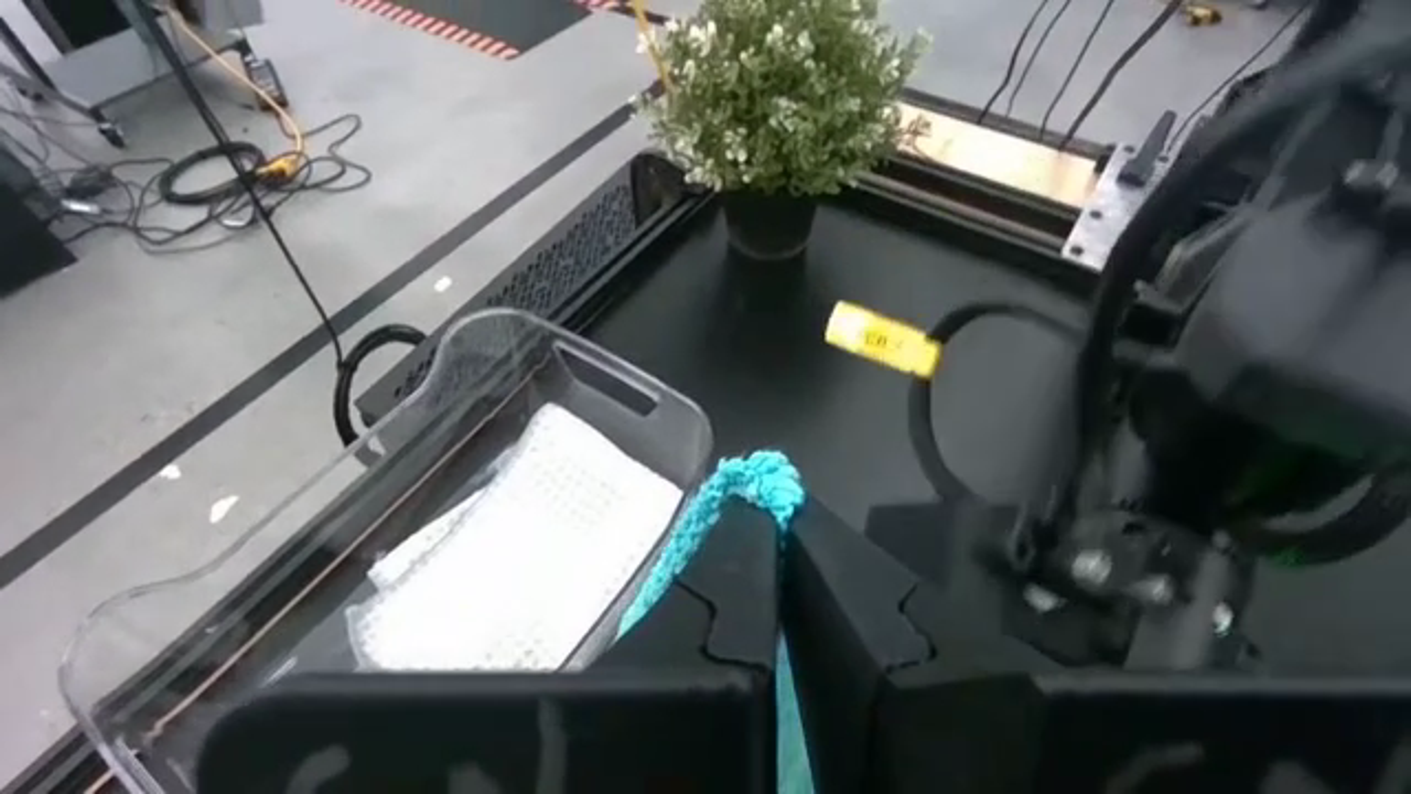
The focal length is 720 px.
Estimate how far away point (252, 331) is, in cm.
177.2
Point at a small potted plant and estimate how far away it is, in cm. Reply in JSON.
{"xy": [772, 111], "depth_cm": 42.7}
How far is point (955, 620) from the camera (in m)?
0.067
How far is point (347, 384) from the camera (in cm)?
141.3
